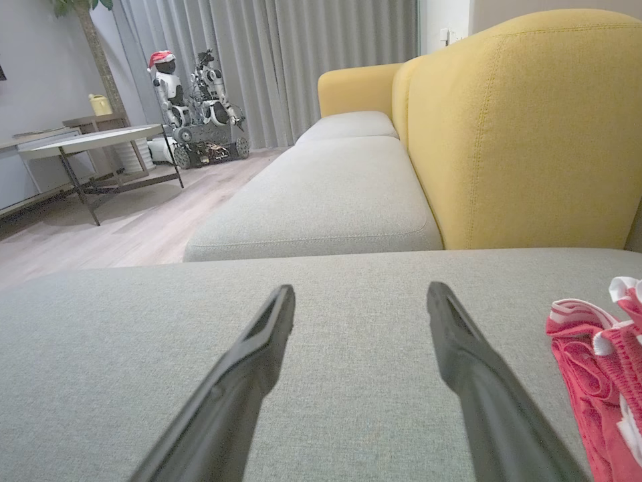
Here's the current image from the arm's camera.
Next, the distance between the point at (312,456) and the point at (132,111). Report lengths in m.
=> 4.133
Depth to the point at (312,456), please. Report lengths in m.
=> 0.220
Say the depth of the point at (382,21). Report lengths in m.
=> 3.240
